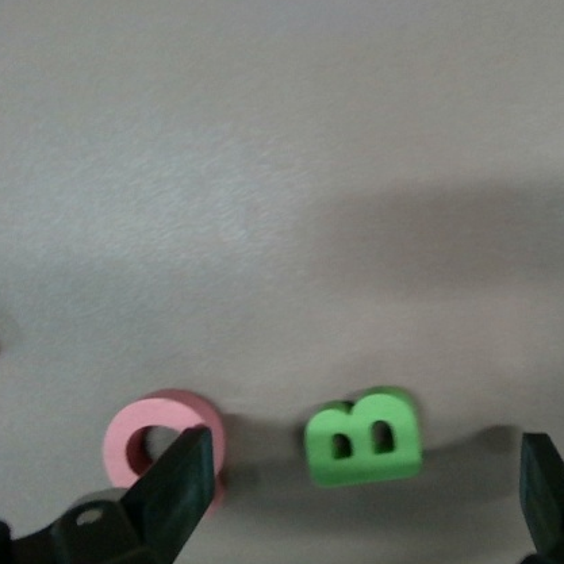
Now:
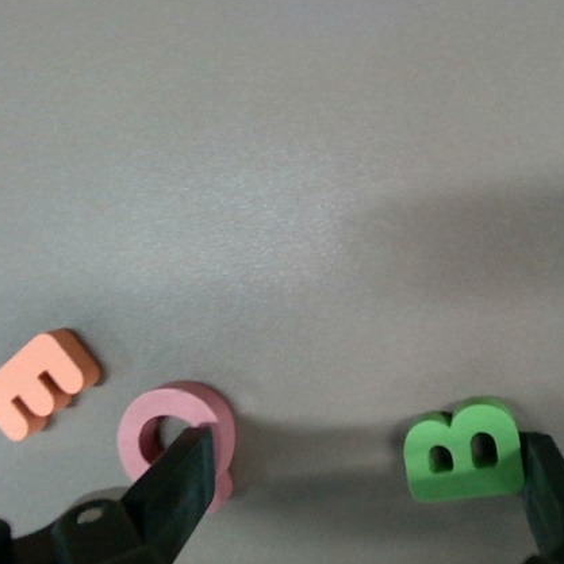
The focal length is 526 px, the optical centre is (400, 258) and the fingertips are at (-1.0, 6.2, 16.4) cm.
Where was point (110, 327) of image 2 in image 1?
[2, 303]
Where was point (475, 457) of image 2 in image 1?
[374, 444]
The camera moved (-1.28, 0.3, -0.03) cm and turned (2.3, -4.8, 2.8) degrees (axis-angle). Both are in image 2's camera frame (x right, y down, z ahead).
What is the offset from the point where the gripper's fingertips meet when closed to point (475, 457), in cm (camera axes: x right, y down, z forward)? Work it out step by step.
Same point in image 1: (374, 444)
Lens distortion: small
Without the rotation = (374, 444) rotated by (-2.3, 4.8, -2.8) degrees = (428, 468)
Shift in x = 428 - 475 = -47 px
Pixels from centre = 428 - 400 = 28 px
Depth = (focal length * move right - pixels from centre * move ahead) / shift = (526 * (-1.28) - 28 * (-0.03)) / (-47) = (-673.28 - (-0.84)) / (-47) = -672.44 / (-47) = 14.3 cm
Right of the camera = (x - centre x) * depth / focal length = (475 - 400) * 14.3 / 526 = 2.0 cm
Down from the camera = (y - centre y) * depth / focal length = (457 - 258) * 14.3 / 526 = 5.4 cm
Offset = (right, down, depth) - fingertips = (2.0, 5.4, 14.3) - (-1.0, 6.2, 16.4) = (3.0, -0.8, -2.1) cm
Would the fingertips close on that exact spot? maybe
